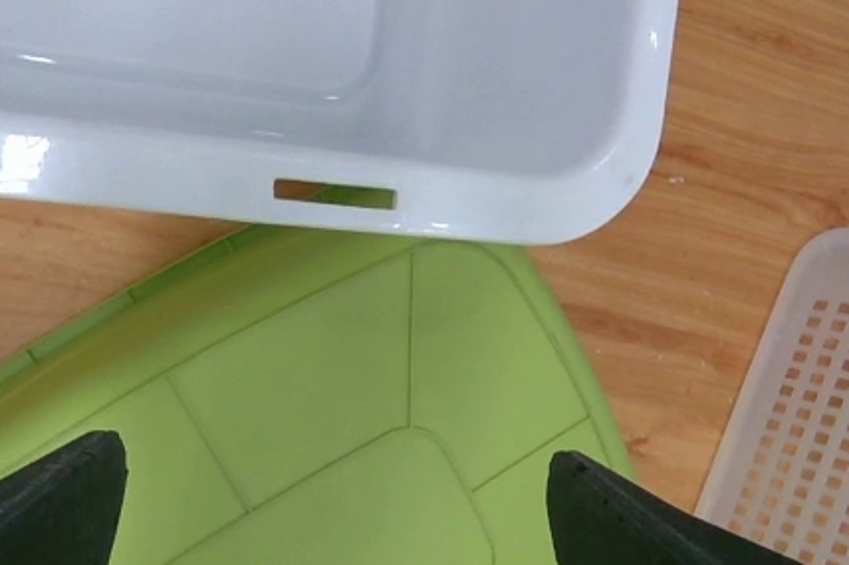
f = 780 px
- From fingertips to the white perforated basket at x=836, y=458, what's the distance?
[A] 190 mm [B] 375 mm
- B
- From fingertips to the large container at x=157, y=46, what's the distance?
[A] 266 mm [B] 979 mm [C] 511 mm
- A
